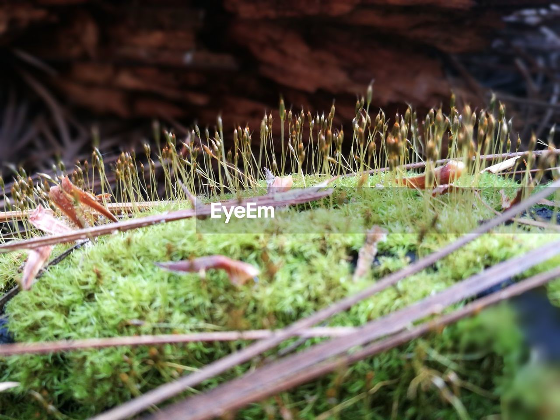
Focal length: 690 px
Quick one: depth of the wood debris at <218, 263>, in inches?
4.2 inches.
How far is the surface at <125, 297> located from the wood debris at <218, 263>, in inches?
0.6 inches.
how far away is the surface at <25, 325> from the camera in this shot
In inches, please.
4.4 inches.
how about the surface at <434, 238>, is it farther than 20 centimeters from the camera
Nope.
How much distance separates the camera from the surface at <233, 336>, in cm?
10.0 centimeters.
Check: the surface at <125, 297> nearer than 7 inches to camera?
Yep.
